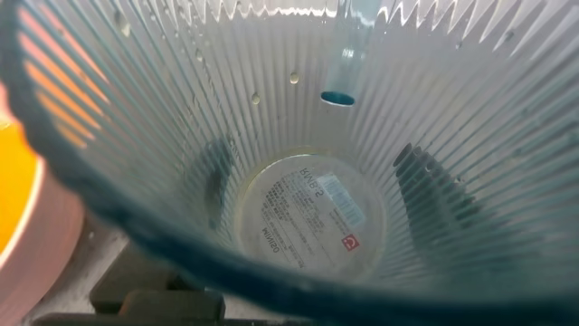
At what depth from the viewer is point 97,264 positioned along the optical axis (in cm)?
17.0

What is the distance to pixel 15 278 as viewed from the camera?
11.0 centimetres

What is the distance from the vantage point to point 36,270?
0.398 ft

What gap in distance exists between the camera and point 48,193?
0.117 meters

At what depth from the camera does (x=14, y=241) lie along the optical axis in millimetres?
103
